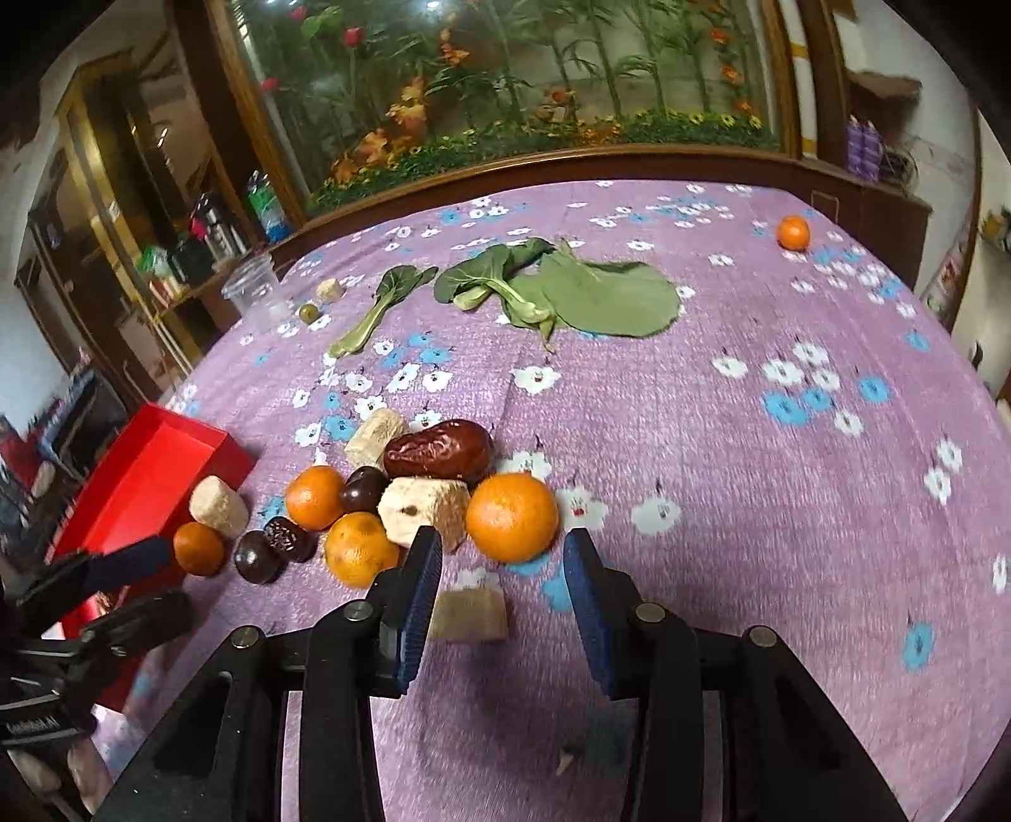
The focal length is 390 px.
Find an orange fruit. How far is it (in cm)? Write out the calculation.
Position in the image: (510, 512)
Opposite edges: (466, 518), (558, 518)
Span in pixels = 558 - 466 = 92 px
Actual span: about 3.5 cm
Distance from the camera = focal length * actual span / span in pixels = 390 * 3.5 / 92 = 14.8 cm
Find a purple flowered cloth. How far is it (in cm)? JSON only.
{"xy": [798, 460], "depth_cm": 14.3}
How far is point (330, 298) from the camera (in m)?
0.402
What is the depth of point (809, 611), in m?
0.101
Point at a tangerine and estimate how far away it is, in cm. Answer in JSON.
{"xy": [356, 546], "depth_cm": 14.3}
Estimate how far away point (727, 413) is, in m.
0.173
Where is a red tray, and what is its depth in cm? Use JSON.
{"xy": [170, 446], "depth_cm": 28.5}
